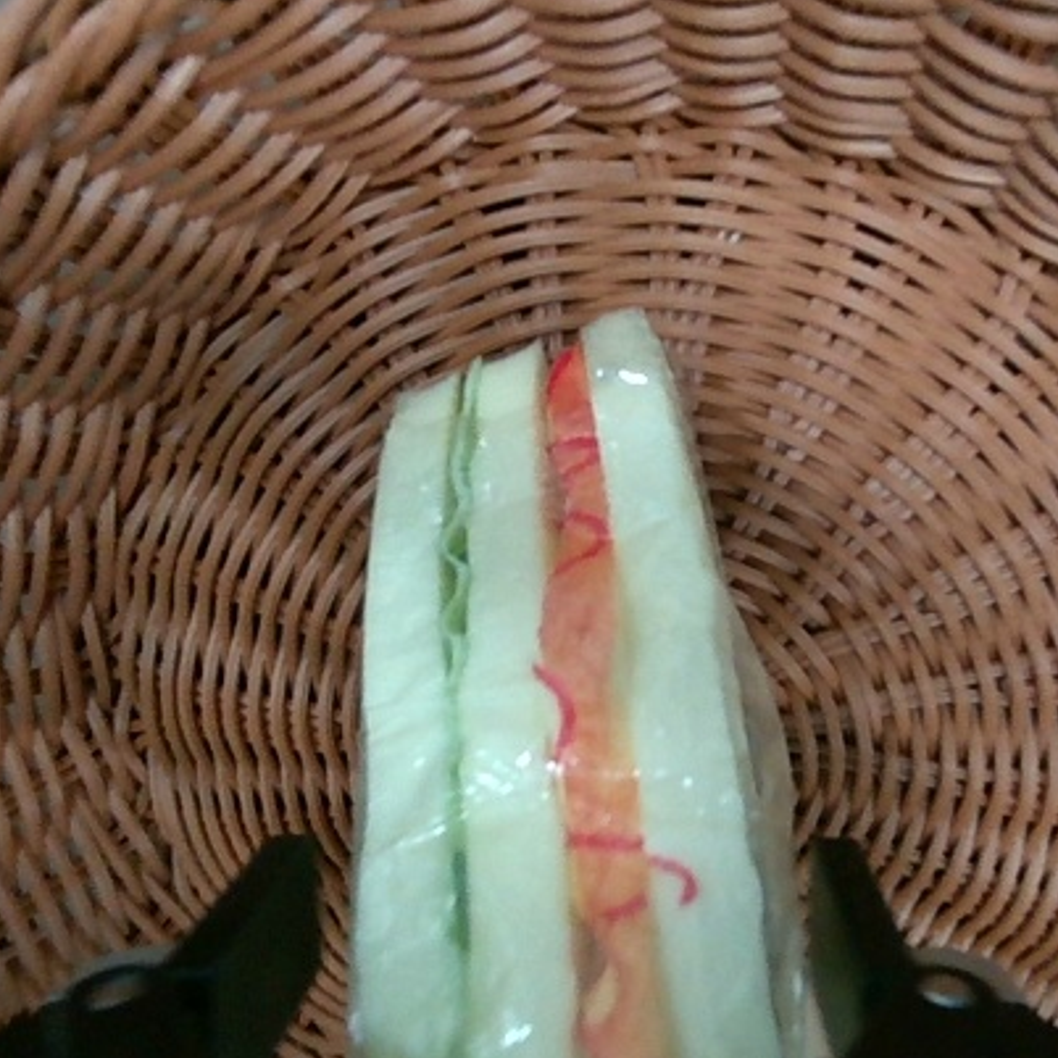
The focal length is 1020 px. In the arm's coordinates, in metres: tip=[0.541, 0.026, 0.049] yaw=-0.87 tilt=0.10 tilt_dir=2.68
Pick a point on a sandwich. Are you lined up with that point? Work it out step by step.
Sandwich: pixel (564, 743)
Spot straight below the gripper: (571, 869)
Gap right in the image ≈ 0.005 m
Gap up in the image ≈ 0.035 m
Image right, in the arm's axes = (cos(yaw), sin(yaw)) = (cos(-0.87), sin(-0.87)) = (0.645, -0.764)
Image up, in the arm's axes = (-sin(yaw), cos(yaw)) = (0.764, 0.645)
Move = gap right * image right + gap up * image up = 0.005 * (0.645, -0.764) + 0.035 * (0.764, 0.645) = (0.030, 0.019) m
Goal = tip + move = (0.541, 0.026) + (0.030, 0.019) = (0.571, 0.045) m
Length of the move = sqrt(0.030^2 + 0.019^2) = 0.036 m
Lined up (within 0.02 m)? 0.036 >= 0.02, so no
